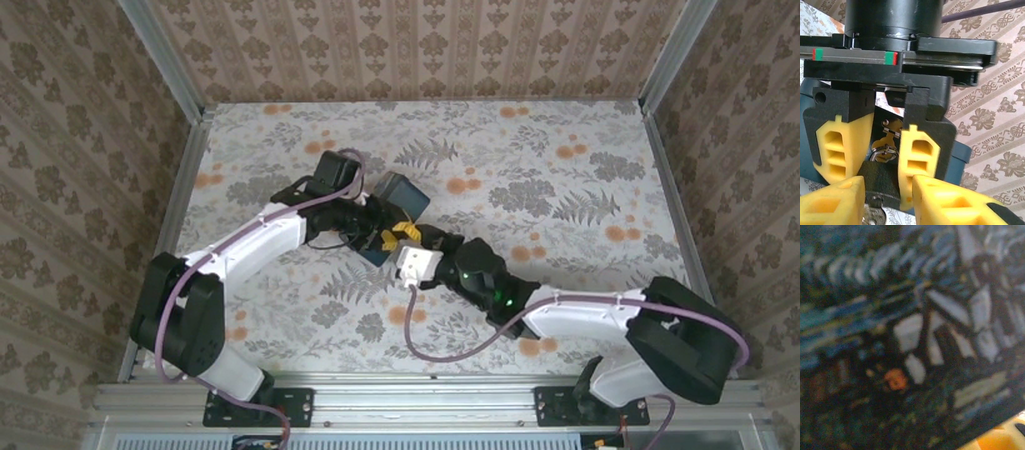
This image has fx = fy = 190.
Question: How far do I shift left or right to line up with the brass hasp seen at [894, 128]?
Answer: right: 0.2 in

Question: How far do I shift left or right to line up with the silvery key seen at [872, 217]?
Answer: left: 0.4 in

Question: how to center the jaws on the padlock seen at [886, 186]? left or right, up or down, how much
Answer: left: 0.1 in / down: 0.7 in

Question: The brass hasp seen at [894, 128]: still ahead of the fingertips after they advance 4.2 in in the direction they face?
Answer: no

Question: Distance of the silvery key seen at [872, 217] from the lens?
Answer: 4.0 in

